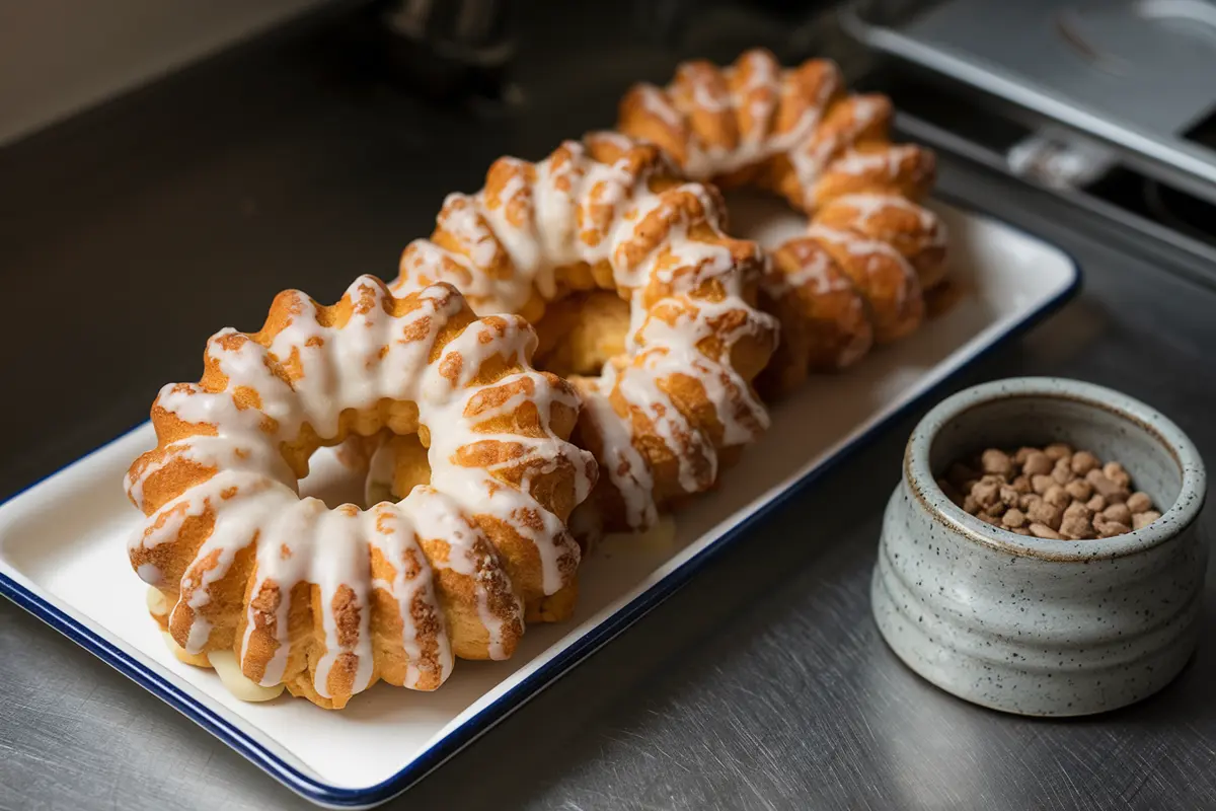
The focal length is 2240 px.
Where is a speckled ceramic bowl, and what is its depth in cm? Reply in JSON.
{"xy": [1033, 583], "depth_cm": 45.2}
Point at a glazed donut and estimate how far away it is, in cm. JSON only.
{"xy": [349, 554], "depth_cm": 44.0}
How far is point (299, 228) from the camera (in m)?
0.604
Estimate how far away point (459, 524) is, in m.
0.444
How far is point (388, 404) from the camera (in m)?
0.468
